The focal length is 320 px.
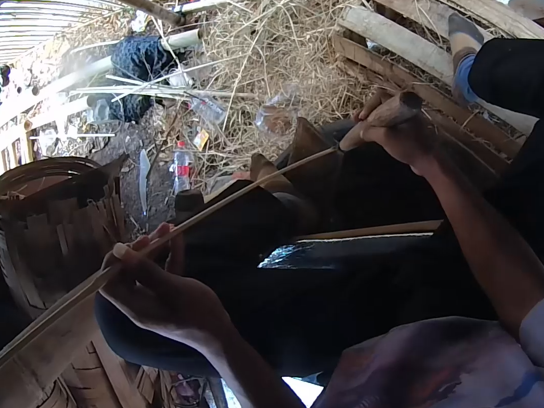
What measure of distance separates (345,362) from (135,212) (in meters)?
1.30

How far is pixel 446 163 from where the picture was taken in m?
0.33

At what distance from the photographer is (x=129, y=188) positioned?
138.5 cm

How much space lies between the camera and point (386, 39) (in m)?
0.64

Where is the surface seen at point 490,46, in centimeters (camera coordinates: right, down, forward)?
(38.6, -30.4, 42.2)

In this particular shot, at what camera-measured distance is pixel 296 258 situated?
54.8cm

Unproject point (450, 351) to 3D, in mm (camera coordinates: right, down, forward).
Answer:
(172, 150, 252)

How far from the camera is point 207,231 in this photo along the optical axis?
1.571 ft

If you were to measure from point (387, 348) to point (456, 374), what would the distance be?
0.08m

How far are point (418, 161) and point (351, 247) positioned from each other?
212 mm

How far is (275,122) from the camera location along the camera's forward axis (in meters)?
0.98

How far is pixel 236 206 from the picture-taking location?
1.699ft

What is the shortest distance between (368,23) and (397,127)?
0.45 metres

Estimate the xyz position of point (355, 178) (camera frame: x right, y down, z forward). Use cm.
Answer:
(19.0, -5.8, 69.8)

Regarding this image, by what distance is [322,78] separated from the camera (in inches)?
35.14

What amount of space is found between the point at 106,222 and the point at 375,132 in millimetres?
524

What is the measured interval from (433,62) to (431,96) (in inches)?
3.46

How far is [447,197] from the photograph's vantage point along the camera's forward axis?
0.34 metres
